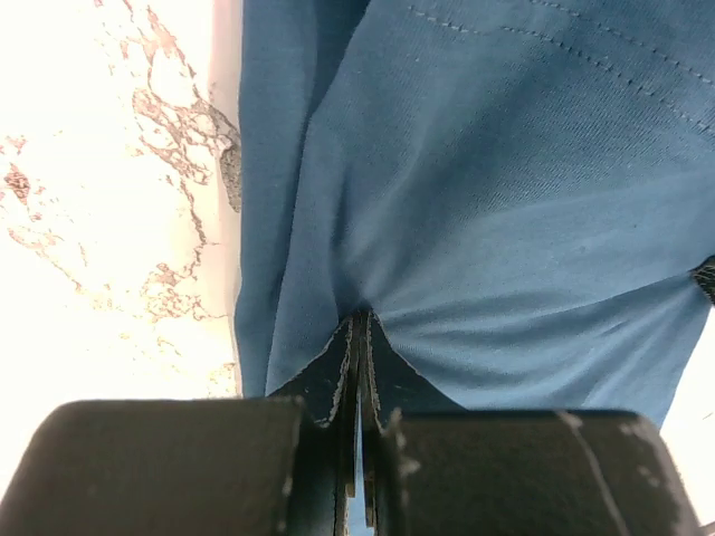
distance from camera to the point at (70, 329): 12.4 centimetres
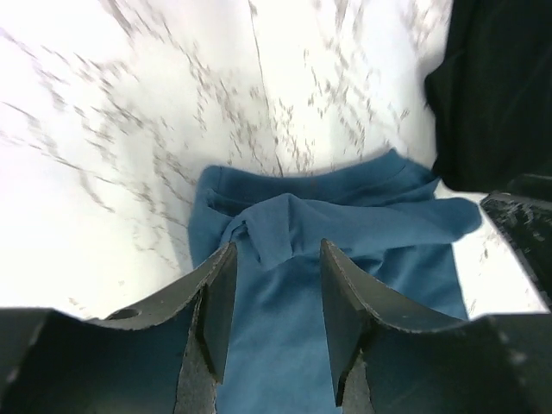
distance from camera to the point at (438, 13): 28.5 centimetres
